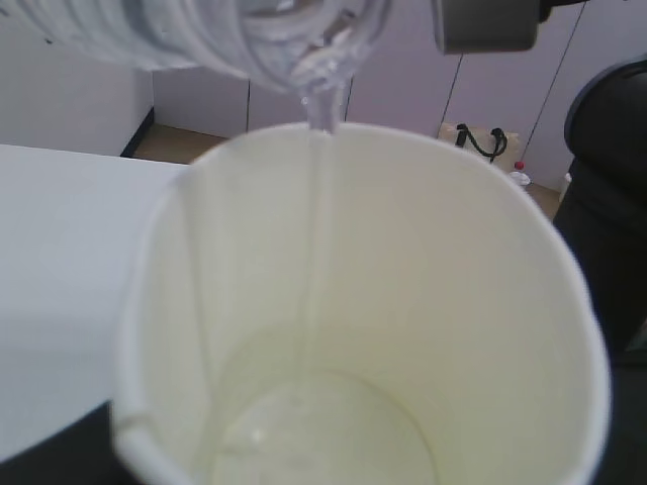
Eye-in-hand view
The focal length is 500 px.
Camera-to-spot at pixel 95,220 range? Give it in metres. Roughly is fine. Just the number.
0.4
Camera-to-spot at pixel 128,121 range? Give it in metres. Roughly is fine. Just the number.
1.8
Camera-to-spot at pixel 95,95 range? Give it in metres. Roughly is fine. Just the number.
1.5
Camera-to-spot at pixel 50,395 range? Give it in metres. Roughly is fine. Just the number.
0.3
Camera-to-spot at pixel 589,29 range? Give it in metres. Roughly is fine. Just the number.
1.9
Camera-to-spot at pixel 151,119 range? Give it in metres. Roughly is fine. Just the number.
2.0
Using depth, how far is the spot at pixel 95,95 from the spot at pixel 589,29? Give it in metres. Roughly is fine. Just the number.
1.8
